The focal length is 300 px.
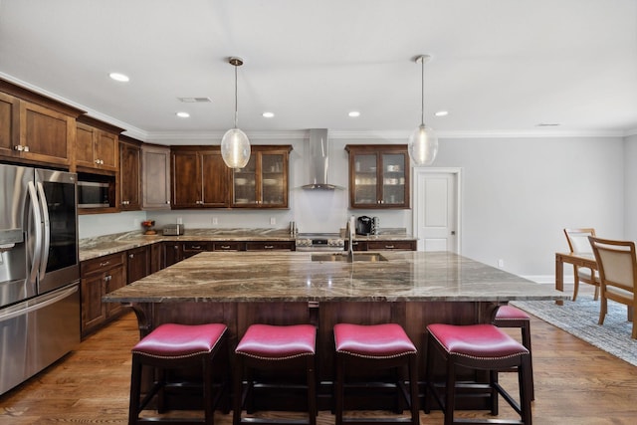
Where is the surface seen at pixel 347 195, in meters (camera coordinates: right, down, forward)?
(0.49, -0.28, 5.00)

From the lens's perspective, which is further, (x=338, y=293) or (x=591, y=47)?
(x=591, y=47)

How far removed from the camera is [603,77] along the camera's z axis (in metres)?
2.85

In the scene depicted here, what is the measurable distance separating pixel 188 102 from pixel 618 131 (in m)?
6.64

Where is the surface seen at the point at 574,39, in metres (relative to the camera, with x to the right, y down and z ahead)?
(1.87, -1.26, 2.18)

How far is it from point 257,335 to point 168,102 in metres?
3.02

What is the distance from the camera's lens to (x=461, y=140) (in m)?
5.03

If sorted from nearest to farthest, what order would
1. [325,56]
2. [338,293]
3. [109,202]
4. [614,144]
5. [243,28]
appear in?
[338,293] → [243,28] → [325,56] → [109,202] → [614,144]

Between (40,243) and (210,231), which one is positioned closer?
(40,243)

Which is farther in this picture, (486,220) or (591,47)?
(486,220)

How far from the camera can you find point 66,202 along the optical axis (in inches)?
104

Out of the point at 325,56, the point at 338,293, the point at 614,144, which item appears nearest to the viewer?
the point at 338,293

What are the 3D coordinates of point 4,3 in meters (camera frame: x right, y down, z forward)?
(-1.86, -1.24, 1.77)

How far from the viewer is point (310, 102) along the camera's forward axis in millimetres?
3486

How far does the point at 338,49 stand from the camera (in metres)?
2.29

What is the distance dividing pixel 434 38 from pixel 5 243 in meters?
3.40

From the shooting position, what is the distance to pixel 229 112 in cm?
391

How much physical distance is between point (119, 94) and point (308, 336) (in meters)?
3.27

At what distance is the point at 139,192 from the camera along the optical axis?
174 inches

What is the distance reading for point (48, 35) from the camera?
209 centimetres

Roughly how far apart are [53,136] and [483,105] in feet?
15.0

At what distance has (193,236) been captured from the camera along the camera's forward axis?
4746 mm

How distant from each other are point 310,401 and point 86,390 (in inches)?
73.5
